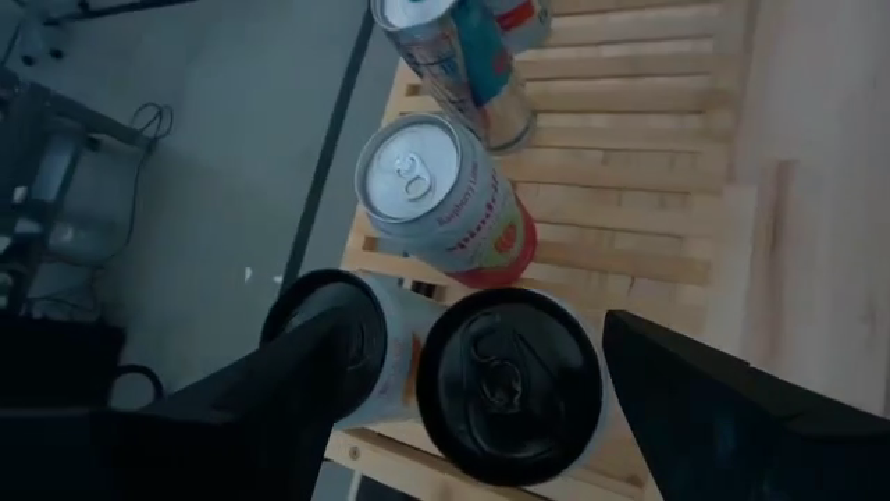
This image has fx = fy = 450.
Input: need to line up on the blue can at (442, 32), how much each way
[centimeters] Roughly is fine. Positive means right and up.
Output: (-1, 8)
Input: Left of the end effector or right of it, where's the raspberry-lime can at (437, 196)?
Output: left
